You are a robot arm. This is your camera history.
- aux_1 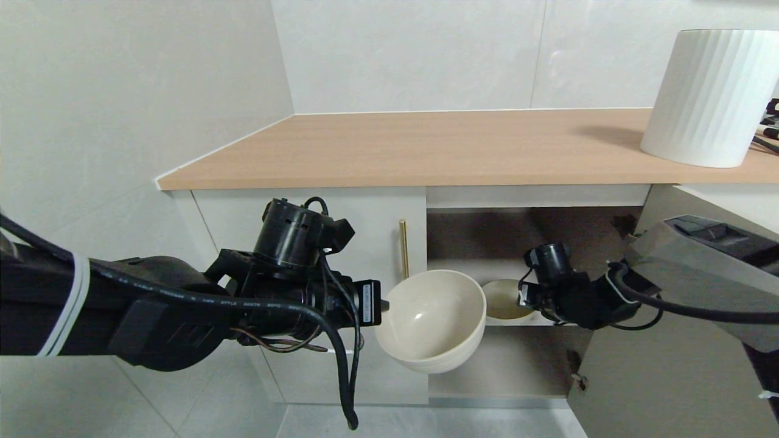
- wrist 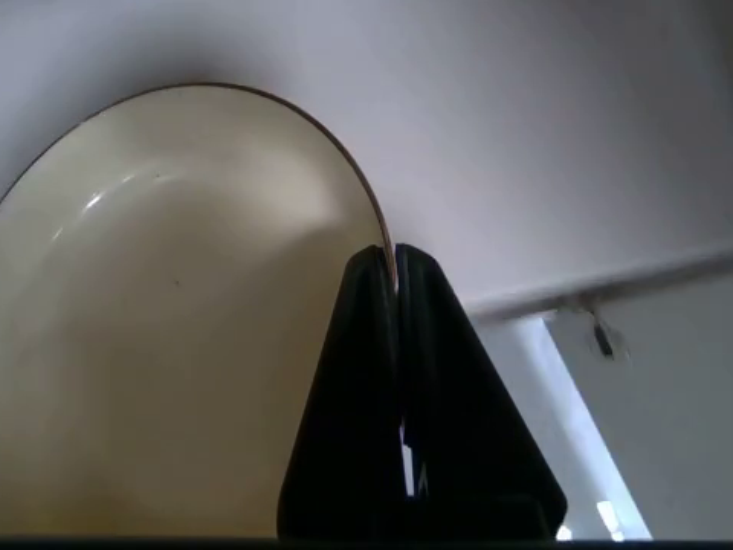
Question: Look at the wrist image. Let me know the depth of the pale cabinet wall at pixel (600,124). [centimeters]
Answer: 19.2 centimetres, roughly.

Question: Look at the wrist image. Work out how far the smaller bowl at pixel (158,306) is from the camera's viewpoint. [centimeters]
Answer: Depth: 17.5 centimetres.

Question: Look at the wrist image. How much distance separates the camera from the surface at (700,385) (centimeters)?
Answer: Close to 24.8 centimetres.

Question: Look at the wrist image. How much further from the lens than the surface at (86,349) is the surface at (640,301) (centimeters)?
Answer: The surface at (640,301) is 10.3 centimetres farther back.

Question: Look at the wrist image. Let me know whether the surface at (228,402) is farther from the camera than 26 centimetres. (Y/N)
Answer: N.

